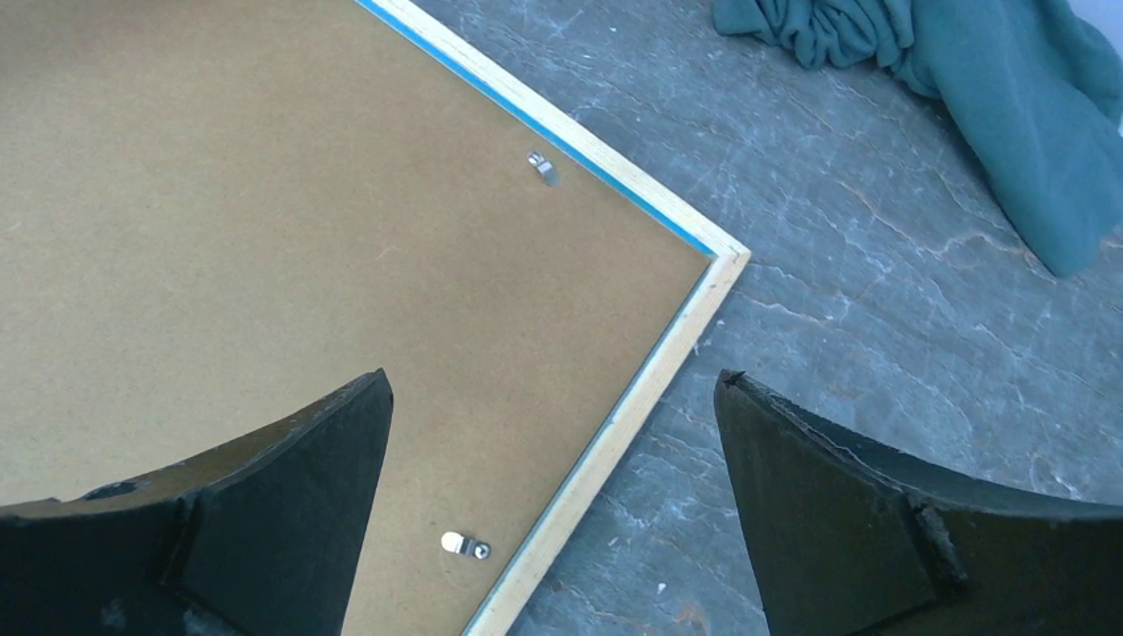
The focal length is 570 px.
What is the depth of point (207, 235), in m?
0.279
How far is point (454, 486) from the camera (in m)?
0.272
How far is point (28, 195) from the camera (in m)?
0.271
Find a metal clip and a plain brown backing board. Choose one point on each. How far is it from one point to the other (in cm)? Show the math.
Metal clip: pixel (457, 543), depth ≈ 26.5 cm
Plain brown backing board: pixel (286, 225), depth ≈ 28.5 cm
Gap across the image ≈ 17.6 cm
Depth gap = 28.5 - 26.5 = 2.0 cm
Total distance = √(gap across the image² + depth gap²) = √(17.6² + 2.0²) = 17.7 cm
